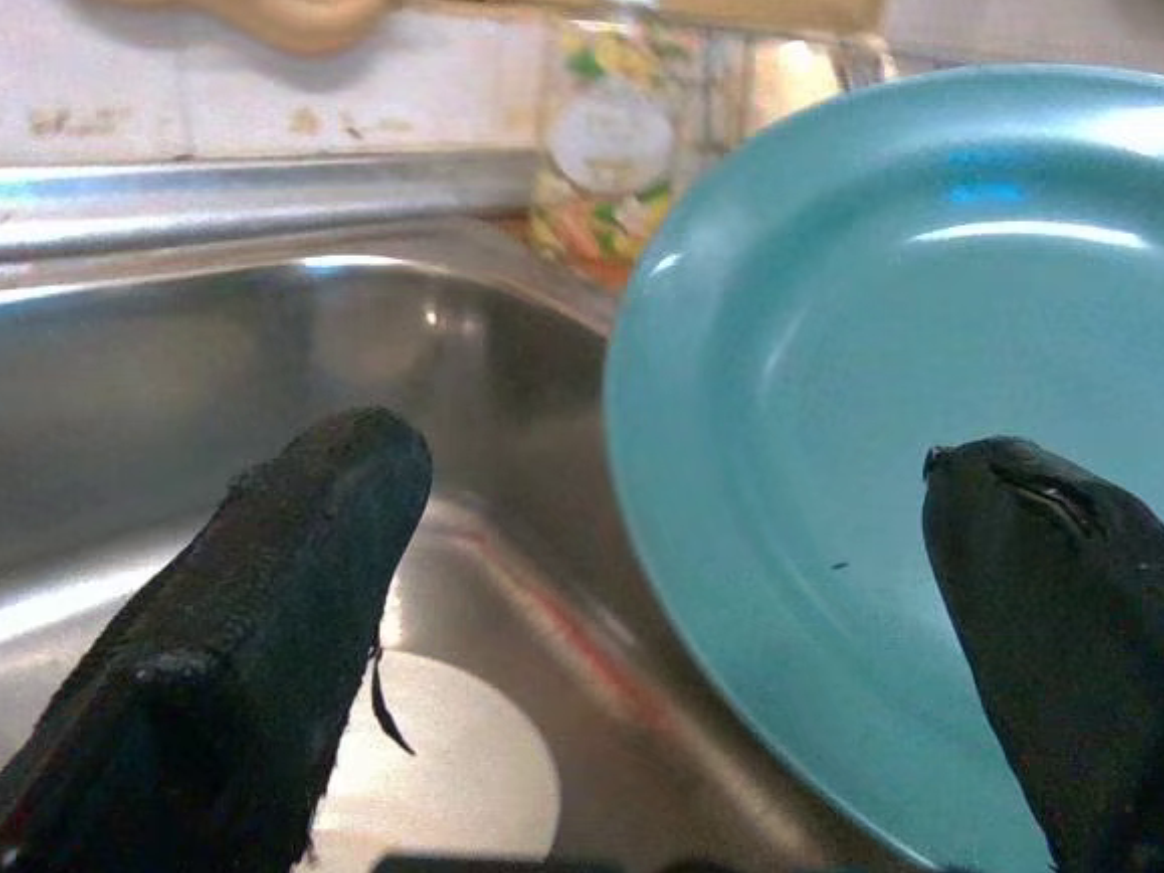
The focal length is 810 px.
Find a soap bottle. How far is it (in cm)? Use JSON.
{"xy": [606, 188], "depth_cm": 42.1}
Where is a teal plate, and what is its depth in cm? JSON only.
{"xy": [945, 258], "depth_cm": 21.0}
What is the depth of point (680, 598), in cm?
14.8
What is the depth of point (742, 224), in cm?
20.4
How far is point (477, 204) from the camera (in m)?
0.475
